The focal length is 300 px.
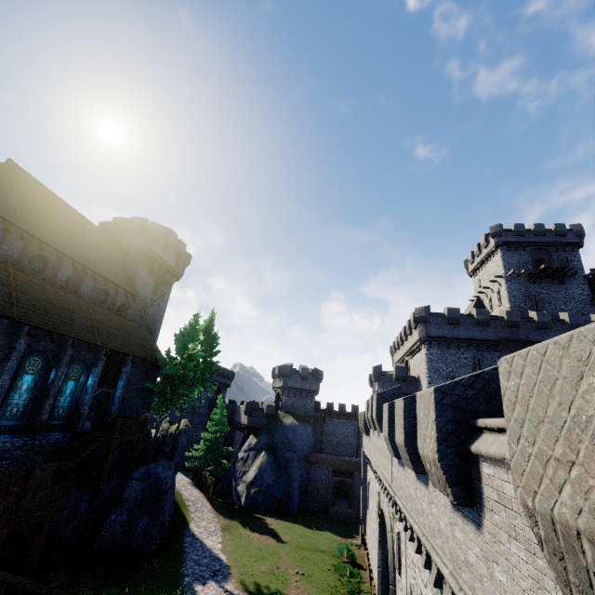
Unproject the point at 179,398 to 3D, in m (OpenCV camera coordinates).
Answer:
(-10.76, 9.23, 27.22)

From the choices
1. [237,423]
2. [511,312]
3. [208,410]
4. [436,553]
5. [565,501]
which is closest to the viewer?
[565,501]

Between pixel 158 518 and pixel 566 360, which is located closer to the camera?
pixel 566 360

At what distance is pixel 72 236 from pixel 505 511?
2992 cm

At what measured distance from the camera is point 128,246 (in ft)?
103

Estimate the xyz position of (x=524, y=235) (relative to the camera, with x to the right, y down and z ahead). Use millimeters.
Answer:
(31923, -8683, 41781)

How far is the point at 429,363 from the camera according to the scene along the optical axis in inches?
1287

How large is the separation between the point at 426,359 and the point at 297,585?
75.6 ft

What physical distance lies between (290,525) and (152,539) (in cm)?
1403

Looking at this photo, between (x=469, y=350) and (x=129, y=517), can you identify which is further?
(x=469, y=350)

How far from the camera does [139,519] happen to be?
21.2m

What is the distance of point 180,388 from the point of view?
85.3 feet

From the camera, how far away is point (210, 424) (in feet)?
128

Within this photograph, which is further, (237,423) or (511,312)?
(237,423)

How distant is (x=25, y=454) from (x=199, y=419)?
37.4 m

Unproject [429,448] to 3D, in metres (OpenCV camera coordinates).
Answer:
(2.40, 2.73, 5.38)

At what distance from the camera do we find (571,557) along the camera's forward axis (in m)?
2.02

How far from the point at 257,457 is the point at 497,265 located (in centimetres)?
4220

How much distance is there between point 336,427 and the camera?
45.1 m

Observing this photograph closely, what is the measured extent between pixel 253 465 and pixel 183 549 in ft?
47.4

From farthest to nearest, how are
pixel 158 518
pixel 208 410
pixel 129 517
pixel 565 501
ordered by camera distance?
1. pixel 208 410
2. pixel 158 518
3. pixel 129 517
4. pixel 565 501

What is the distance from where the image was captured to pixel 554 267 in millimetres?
37906

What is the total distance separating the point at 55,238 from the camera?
21.7 metres
